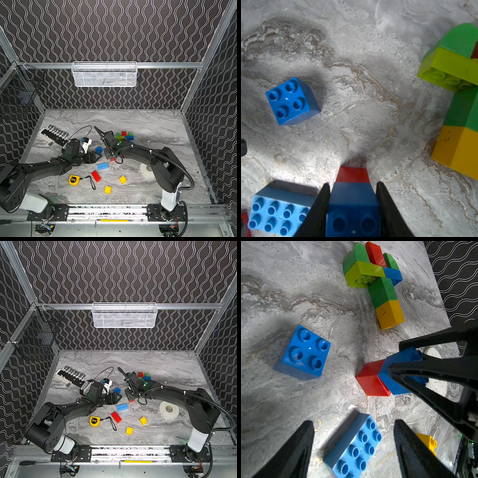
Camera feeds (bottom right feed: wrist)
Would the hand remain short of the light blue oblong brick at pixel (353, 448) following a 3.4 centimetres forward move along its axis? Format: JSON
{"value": false}
